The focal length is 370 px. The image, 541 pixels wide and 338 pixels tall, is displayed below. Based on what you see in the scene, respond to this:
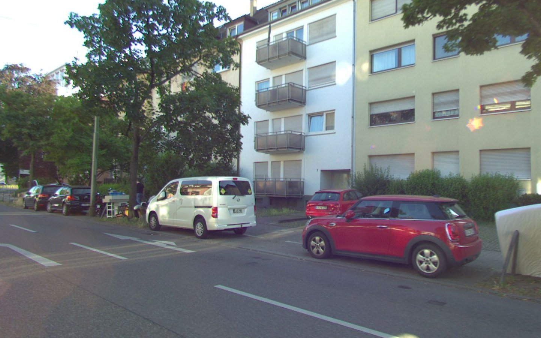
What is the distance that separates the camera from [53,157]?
1168 inches

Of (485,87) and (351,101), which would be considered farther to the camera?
(351,101)

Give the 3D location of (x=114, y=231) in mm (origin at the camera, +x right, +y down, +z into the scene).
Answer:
(-5427, 2099, 13375)

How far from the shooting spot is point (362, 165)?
19662 millimetres

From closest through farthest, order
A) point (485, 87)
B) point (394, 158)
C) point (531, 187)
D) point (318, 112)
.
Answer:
point (531, 187)
point (485, 87)
point (394, 158)
point (318, 112)

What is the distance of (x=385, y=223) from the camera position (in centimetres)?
712

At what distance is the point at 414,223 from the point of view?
673 centimetres

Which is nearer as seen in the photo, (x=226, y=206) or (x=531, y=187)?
(x=226, y=206)

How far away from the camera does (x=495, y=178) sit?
47.9ft

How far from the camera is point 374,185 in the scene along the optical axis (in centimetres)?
1801

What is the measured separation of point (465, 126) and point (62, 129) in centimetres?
2432

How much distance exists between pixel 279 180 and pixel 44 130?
638 inches

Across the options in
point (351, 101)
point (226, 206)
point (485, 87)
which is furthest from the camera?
point (351, 101)

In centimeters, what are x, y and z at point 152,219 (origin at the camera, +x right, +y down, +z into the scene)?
(-402, 167, 1310)

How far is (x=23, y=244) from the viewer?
963cm

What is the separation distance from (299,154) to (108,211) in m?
11.1

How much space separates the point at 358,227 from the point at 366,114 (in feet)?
43.3

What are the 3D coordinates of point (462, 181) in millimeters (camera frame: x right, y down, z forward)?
(8183, 503, 15505)

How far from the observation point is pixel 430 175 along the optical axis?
53.8 feet

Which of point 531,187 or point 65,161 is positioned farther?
point 65,161

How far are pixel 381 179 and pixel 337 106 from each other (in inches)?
208

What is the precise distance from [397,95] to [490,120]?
4.58 metres

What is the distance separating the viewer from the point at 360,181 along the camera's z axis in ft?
60.4
